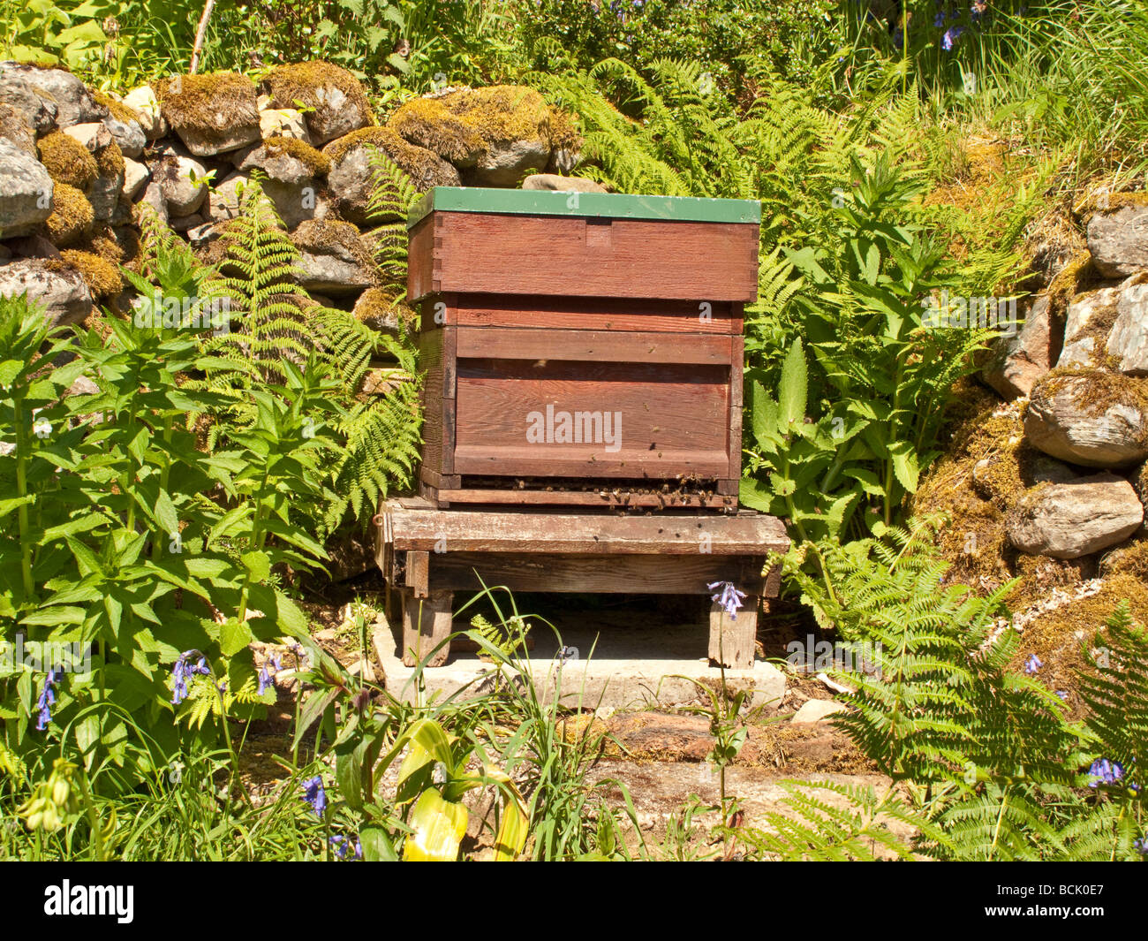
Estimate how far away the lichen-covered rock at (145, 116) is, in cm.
511.7
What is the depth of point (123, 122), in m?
4.863
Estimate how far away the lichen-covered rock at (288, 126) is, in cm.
543.8
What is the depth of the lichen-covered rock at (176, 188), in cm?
508.2
